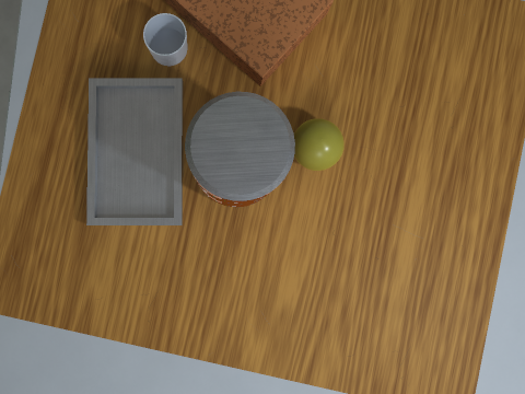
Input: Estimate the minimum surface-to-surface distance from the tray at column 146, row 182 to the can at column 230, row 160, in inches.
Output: 0.4 inches
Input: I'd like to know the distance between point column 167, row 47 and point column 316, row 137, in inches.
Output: 6.0 inches
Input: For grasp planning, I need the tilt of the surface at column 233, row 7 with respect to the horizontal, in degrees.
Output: 0 degrees
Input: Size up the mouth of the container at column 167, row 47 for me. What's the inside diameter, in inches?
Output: 1.3 inches
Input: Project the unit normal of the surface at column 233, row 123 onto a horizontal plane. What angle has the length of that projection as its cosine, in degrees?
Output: 90 degrees
